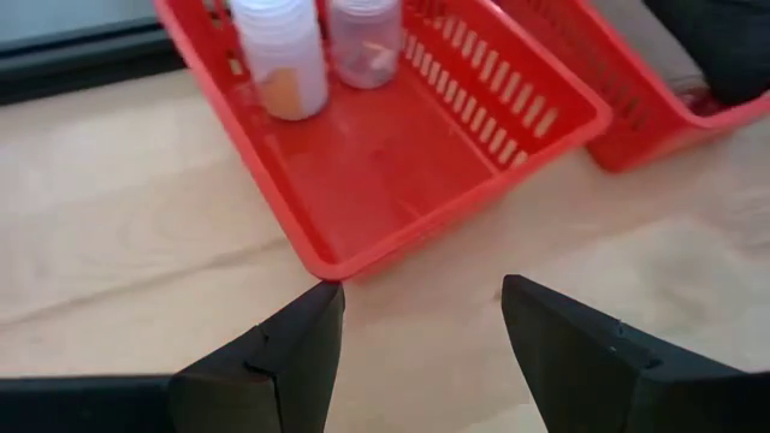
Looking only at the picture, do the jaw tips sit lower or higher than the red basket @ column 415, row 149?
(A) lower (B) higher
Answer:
(A) lower
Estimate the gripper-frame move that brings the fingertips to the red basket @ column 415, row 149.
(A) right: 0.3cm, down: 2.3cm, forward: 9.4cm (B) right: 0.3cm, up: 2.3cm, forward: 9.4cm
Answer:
(B) right: 0.3cm, up: 2.3cm, forward: 9.4cm
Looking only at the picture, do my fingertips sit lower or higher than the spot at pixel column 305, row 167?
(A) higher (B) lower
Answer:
(B) lower
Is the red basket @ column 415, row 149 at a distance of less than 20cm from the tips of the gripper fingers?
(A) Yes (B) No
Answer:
(A) Yes
